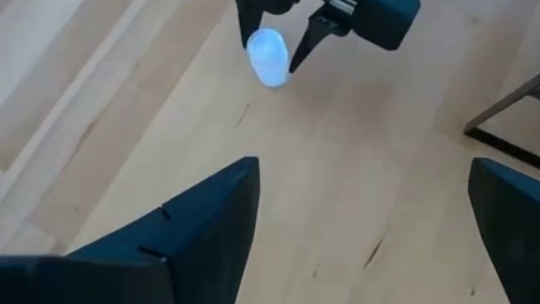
Along where the gripper points, the separation between its tips and the whitish bottle at x=269, y=57 is 24.8 cm.
To grasp the whitish bottle at x=269, y=57, the jaws have to slide left.
